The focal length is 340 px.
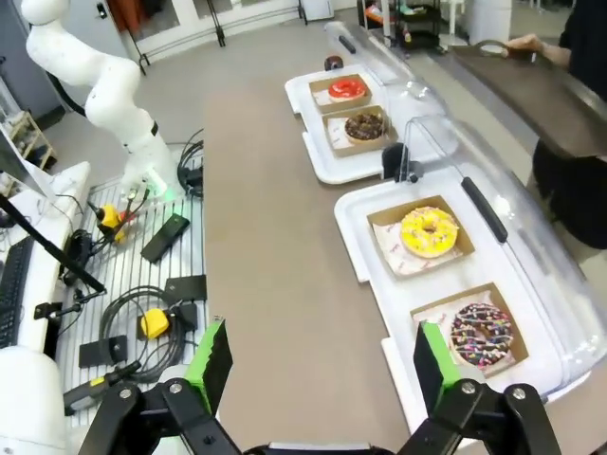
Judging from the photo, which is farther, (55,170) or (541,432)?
(55,170)

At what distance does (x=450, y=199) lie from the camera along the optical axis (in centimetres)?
59.9

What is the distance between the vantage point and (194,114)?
262.8 centimetres

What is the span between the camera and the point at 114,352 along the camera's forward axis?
671 millimetres

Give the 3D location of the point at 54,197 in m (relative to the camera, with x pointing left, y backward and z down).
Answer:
(0.757, -0.847, -0.115)

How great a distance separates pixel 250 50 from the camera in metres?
3.279

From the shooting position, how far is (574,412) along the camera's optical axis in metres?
0.339

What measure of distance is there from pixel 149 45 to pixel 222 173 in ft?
13.103

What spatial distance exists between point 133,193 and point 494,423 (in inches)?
40.05

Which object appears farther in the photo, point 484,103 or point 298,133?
point 484,103

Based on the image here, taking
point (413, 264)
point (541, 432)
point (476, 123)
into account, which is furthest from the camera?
point (476, 123)

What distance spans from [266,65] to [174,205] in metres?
2.521

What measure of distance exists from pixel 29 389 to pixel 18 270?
2.511 feet

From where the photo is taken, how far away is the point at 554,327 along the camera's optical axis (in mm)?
266

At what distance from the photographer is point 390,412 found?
41.2cm

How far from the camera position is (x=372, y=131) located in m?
0.718

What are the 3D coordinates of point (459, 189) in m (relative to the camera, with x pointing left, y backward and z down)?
(-0.297, -0.609, -0.089)

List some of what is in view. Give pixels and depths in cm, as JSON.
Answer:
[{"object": "sprinkled donut", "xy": [483, 334], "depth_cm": 41.2}, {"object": "floor", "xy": [256, 59], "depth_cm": 308.8}]
